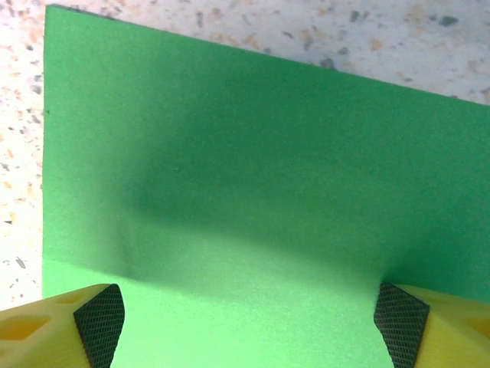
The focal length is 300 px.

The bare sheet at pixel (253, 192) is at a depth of 89 mm.
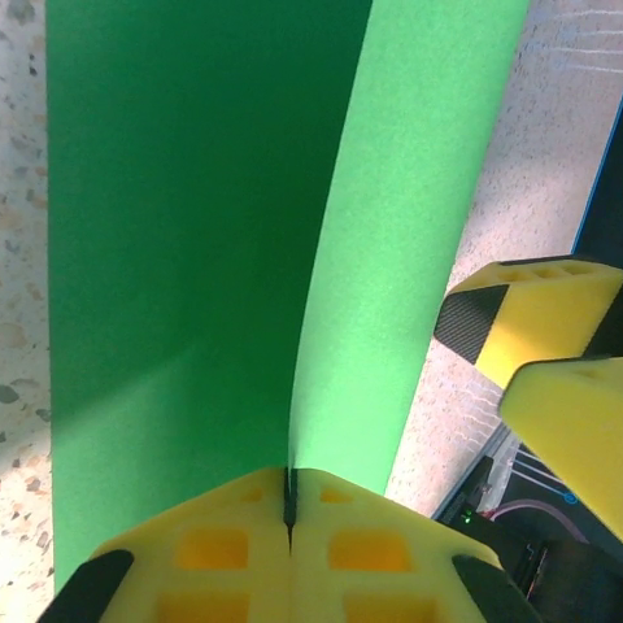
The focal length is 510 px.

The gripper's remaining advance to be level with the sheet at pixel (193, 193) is 24 mm.
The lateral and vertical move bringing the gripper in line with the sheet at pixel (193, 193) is 18 mm left and 50 mm up.
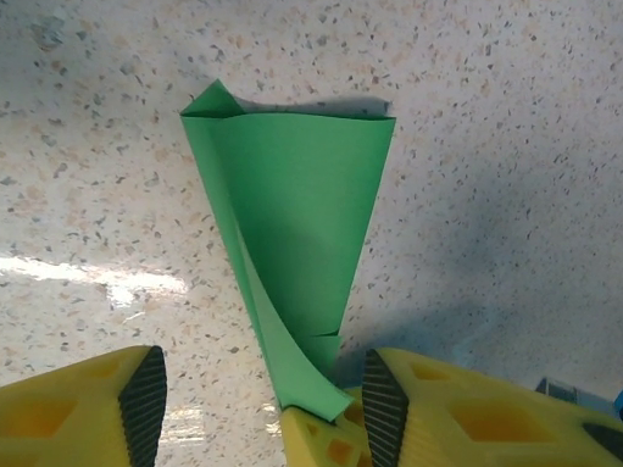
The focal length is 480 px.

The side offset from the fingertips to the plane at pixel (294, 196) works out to 11 mm right.
